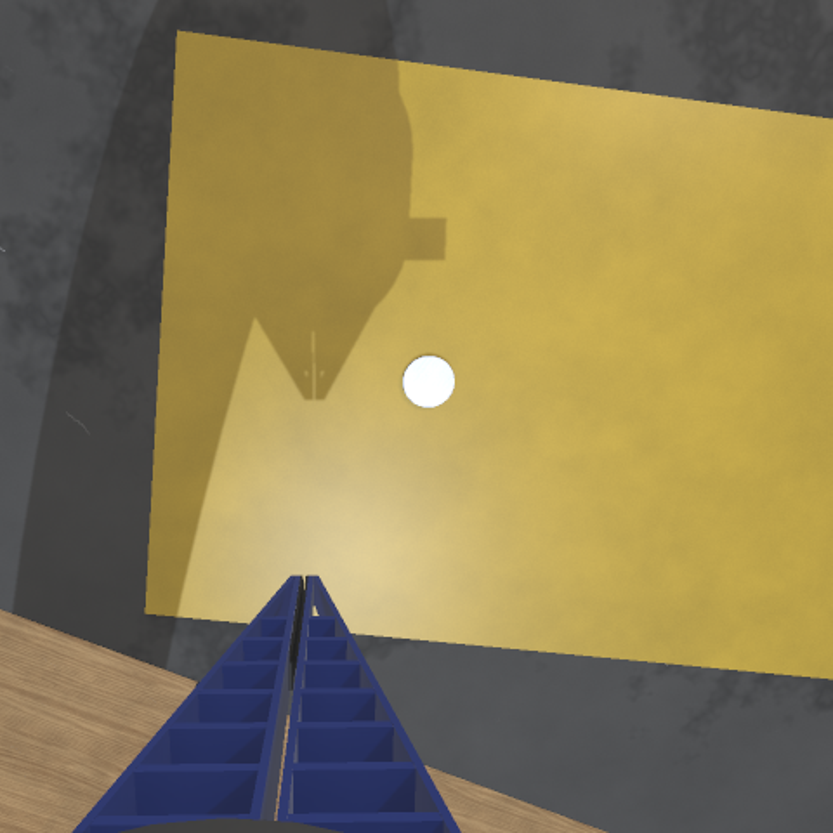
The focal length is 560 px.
- how far forward along the gripper's axis is the coin relative to the finger tips
I need it in metres. No need to be exact.
= 0.09
- As viewed from the wrist camera, by how much is pixel (x=47, y=14) above or below the gripper's line? I need it in metres. No need to be exact. Positive means up.
= 0.20
- What side-to-side motion aligns the claw with the coin? I need it in metres. No need to be exact. Positive means left.
= -0.05
- fingers to pixel (x=426, y=65) how far
I need it in metres. No need to be exact.
= 0.21
- Up or down from the gripper's aim in the wrist cam: how far to the coin? I need it in metres. No need to be exact. Count up as positive.
= 0.05
- Euclidean distance, fingertips → pixel (x=386, y=464)? I need it in metres. No need to be exact.
= 0.10
- For alignment with pixel (x=47, y=14), is a rightward move of the end effector required?
= no
